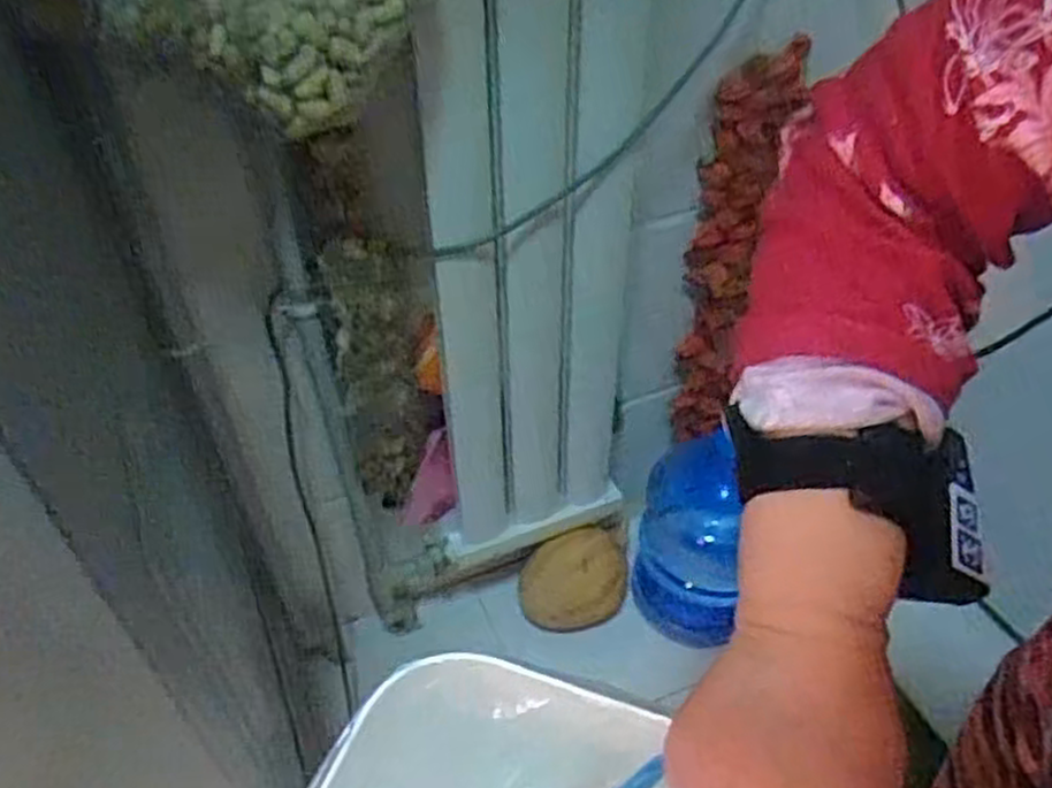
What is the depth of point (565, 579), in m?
1.29
